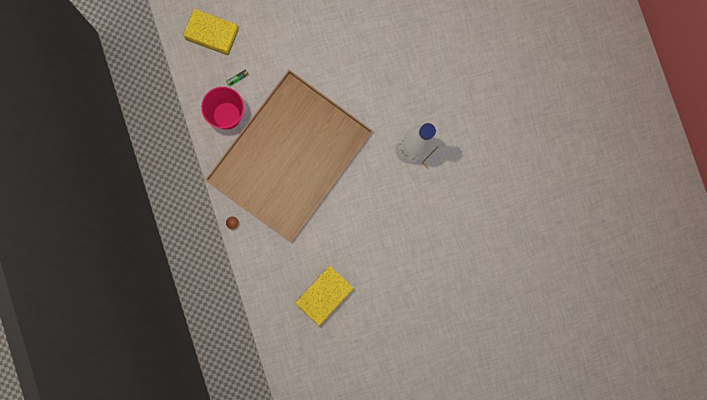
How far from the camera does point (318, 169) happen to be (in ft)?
4.906

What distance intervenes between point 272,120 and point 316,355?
1.713 feet

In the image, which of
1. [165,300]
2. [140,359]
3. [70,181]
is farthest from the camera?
[165,300]

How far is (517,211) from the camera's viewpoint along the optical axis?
152.5 cm

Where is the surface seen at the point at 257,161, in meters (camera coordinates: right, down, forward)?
(-0.211, -0.085, 1.487)

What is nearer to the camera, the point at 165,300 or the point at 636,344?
the point at 636,344

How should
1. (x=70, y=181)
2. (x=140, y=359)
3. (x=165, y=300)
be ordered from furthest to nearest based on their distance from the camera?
(x=165, y=300) > (x=140, y=359) > (x=70, y=181)

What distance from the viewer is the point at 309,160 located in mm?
1496

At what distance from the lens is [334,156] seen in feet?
4.924

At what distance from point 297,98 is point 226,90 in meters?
0.164

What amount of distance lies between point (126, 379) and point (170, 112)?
40.96 inches

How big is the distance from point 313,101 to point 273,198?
0.773 feet

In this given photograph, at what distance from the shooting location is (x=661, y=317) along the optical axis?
1.530 metres

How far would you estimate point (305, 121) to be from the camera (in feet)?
4.930

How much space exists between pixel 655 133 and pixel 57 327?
131.4 centimetres

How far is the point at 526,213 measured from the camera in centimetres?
152.7

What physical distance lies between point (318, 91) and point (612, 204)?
713 mm

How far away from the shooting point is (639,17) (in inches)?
62.57

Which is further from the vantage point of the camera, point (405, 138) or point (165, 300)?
point (165, 300)

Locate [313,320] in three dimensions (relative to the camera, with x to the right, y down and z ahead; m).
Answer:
(-0.084, 0.257, 1.444)

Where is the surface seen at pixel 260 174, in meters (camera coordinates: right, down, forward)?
(-0.204, -0.056, 1.485)

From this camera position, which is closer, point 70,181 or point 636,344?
point 70,181

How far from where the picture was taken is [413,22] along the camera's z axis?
1545 millimetres
